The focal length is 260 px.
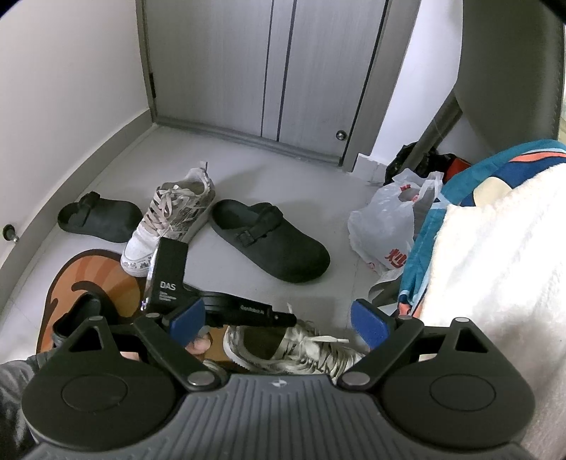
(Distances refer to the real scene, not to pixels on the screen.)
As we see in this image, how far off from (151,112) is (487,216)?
1.030 m

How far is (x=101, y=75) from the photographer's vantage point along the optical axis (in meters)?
0.537

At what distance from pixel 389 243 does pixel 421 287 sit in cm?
31.6

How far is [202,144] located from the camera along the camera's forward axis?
2.618ft

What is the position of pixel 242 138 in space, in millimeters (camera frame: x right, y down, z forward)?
(-116, -326, 798)

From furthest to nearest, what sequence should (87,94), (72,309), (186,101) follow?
(186,101) → (87,94) → (72,309)

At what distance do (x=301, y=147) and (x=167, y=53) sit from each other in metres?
0.547

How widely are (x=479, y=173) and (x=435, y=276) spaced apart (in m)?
0.144

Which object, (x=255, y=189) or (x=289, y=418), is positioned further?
(x=255, y=189)

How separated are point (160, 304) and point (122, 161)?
72.5cm

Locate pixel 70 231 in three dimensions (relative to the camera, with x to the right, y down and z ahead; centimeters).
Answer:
(-55.5, -2.3, 54.1)

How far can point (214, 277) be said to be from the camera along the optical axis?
536 mm

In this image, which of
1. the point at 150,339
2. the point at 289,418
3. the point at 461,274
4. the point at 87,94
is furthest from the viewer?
the point at 87,94

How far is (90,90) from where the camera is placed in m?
0.526

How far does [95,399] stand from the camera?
0.040 m

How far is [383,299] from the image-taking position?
0.503m

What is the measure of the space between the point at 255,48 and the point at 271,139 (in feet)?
0.993

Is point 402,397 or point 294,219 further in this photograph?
point 294,219

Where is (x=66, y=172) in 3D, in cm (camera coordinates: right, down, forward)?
(-62.5, -19.9, 56.7)

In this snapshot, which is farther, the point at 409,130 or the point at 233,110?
the point at 233,110

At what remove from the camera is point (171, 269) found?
0.811ft

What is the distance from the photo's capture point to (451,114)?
48.0 cm

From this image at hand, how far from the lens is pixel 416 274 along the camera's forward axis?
0.259 metres
